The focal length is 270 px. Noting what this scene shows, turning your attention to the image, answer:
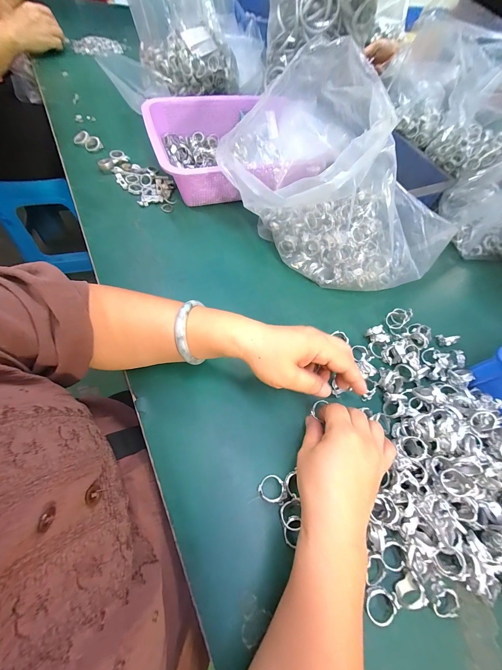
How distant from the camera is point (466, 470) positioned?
0.921 ft

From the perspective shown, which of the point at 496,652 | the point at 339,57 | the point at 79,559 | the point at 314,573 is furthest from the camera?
the point at 339,57

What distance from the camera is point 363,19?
485mm

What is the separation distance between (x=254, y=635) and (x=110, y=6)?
150.3 centimetres

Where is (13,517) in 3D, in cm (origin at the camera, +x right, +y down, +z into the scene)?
(-12.7, 9.7, 14.2)

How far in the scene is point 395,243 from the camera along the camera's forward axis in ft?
1.343

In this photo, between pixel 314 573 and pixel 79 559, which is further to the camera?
pixel 314 573

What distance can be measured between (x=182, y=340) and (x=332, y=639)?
240mm

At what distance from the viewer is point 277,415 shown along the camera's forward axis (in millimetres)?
310

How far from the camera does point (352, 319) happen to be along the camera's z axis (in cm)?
39.0

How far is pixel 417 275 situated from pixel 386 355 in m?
0.171

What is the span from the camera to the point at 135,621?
0.164 meters

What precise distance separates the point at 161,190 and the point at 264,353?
38.6 centimetres

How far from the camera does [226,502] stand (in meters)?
0.265

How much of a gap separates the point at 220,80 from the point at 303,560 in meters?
0.820

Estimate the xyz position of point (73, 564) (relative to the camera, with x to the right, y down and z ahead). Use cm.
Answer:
(-10.9, 14.1, 16.4)

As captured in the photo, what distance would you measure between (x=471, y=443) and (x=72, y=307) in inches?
16.72

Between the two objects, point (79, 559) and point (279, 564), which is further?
point (279, 564)

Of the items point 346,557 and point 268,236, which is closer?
point 346,557

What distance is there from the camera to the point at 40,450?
16.9cm

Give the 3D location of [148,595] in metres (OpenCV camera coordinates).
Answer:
(-0.070, 0.178, 0.181)

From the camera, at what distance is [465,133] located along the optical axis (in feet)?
1.539

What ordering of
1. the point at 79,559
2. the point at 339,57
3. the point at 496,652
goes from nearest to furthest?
the point at 79,559, the point at 496,652, the point at 339,57
